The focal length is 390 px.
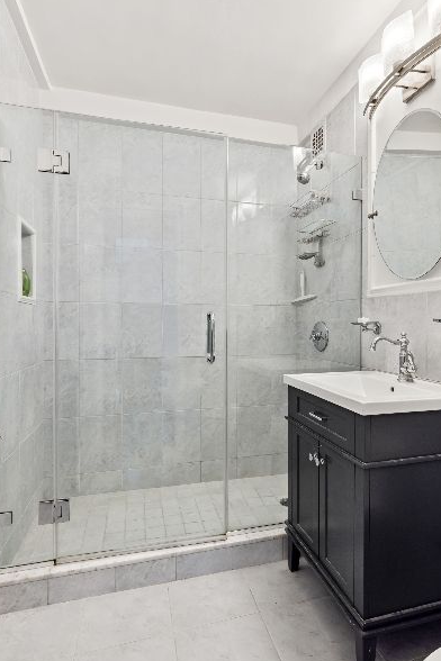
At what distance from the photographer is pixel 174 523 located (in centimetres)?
196

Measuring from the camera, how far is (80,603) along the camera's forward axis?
1.63m

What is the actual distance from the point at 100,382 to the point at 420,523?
5.18 ft

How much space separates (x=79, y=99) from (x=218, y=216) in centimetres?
127

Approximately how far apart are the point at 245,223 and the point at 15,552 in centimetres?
191

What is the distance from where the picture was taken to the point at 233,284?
7.02 ft

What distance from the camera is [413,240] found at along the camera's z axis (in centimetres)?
163

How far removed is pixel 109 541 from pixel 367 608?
1165 millimetres

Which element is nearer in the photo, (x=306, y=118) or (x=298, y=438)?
(x=298, y=438)

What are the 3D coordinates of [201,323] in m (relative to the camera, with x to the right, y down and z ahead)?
(-0.10, -0.04, 2.13)

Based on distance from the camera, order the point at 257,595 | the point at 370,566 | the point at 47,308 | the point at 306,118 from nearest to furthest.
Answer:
1. the point at 370,566
2. the point at 257,595
3. the point at 47,308
4. the point at 306,118

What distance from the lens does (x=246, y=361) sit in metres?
2.16

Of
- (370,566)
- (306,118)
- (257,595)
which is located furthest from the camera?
(306,118)

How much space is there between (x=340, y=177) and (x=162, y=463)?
6.08ft

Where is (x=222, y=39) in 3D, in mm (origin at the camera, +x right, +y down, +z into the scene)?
(13, -1501, 2049)

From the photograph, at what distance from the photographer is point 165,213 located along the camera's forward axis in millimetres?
2143

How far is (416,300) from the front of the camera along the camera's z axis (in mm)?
1621

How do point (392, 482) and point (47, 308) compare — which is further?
point (47, 308)

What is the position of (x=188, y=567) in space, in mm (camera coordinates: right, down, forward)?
(-141, 1062, 1761)

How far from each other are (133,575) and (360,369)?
145 centimetres

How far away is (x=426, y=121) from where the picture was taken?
154 centimetres

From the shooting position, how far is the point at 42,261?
199 cm

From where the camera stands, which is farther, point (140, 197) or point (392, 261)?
point (140, 197)
